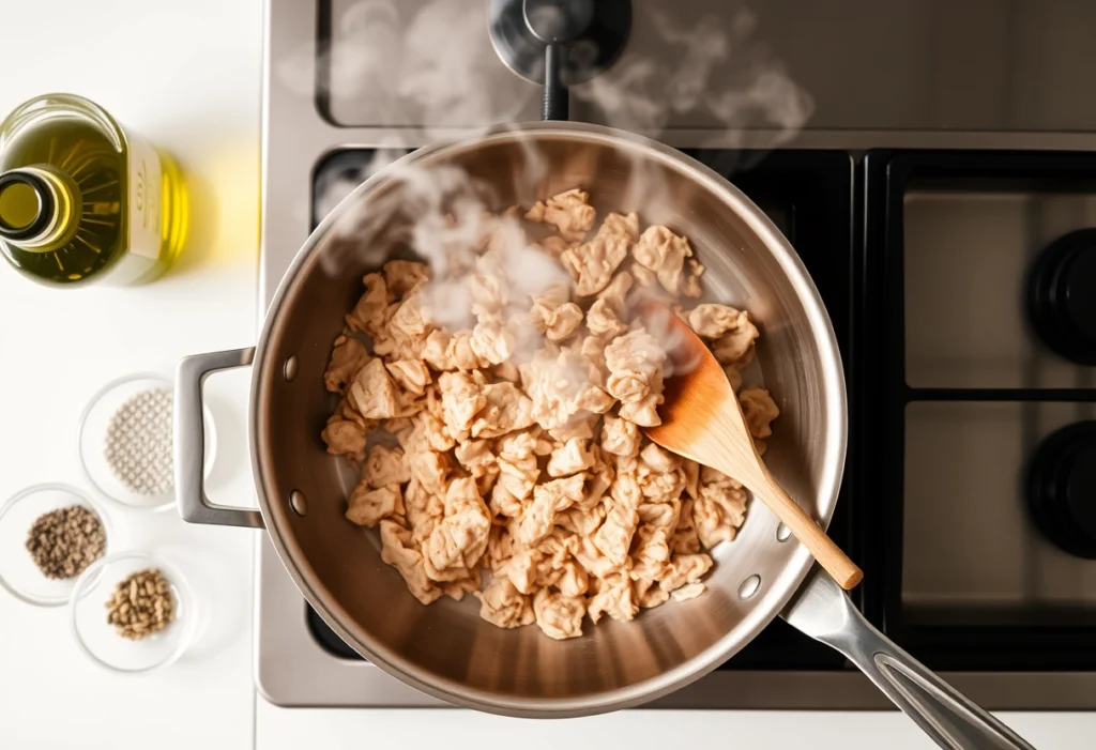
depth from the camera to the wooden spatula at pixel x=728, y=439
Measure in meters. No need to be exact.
About 0.51 m from the camera.
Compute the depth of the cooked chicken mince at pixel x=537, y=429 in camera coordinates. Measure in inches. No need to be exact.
21 in, roughly.
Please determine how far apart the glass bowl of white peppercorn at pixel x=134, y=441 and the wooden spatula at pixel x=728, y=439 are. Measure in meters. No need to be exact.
Straight line: 0.30 m.
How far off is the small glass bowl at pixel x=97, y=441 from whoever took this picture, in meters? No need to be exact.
The camera is 0.58 m from the small glass bowl at pixel x=97, y=441.
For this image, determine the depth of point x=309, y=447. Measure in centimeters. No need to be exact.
It's about 54 cm away.
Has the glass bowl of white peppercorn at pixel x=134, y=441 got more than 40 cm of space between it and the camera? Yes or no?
yes
